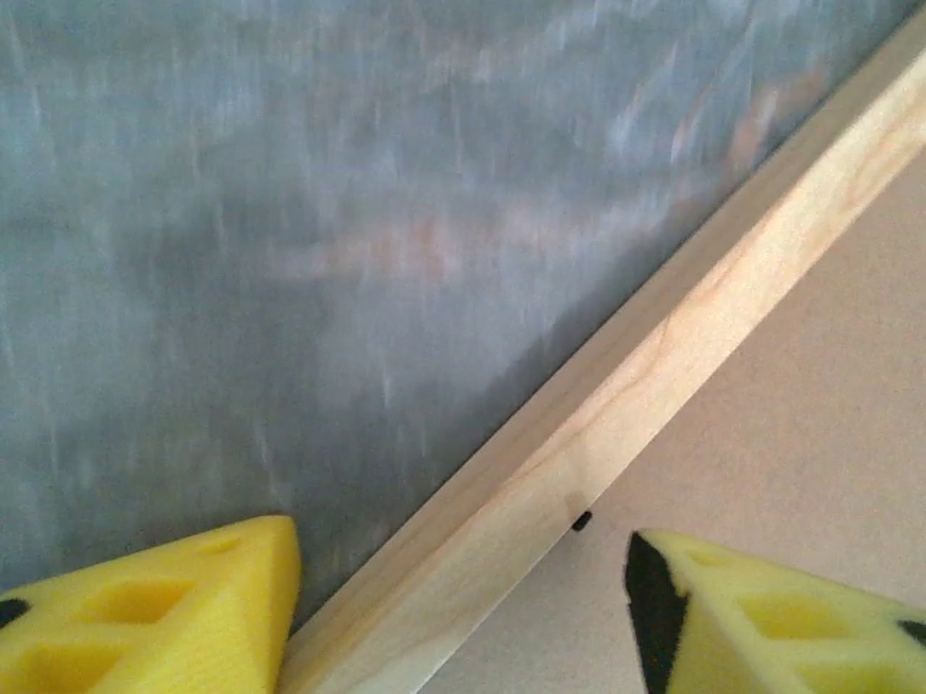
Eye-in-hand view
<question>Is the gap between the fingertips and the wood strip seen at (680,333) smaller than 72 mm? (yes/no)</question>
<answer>yes</answer>
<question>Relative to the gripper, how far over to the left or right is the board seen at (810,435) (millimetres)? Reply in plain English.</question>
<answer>Around 83 mm to the right.</answer>
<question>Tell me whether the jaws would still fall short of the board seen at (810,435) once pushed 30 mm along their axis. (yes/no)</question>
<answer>yes</answer>
